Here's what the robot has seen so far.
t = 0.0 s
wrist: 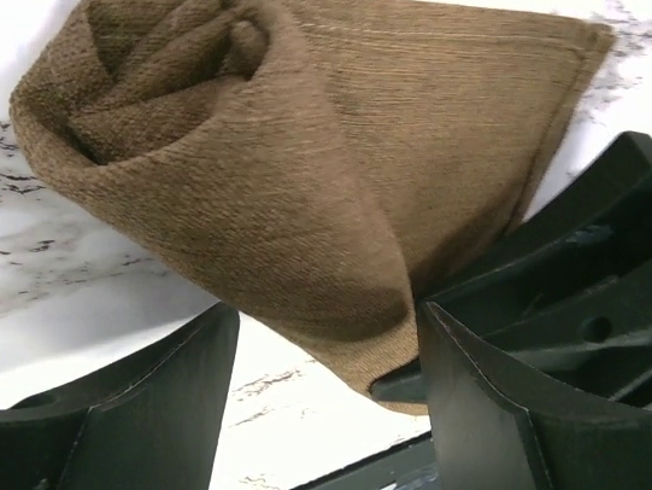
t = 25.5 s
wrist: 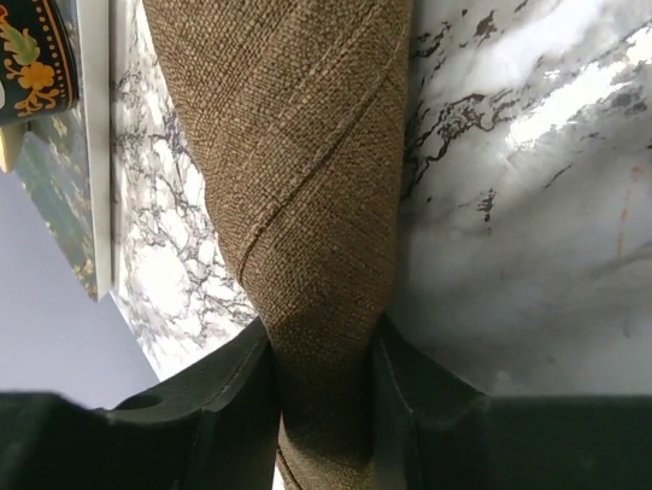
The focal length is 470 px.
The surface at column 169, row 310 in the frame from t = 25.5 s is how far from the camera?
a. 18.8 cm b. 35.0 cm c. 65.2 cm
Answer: b
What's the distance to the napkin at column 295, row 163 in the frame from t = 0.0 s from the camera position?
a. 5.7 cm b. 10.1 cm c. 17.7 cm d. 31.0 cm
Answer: b
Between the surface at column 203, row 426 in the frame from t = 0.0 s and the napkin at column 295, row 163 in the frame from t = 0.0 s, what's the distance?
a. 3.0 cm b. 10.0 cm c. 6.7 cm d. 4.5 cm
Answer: c
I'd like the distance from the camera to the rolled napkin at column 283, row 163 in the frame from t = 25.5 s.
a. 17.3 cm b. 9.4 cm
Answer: b
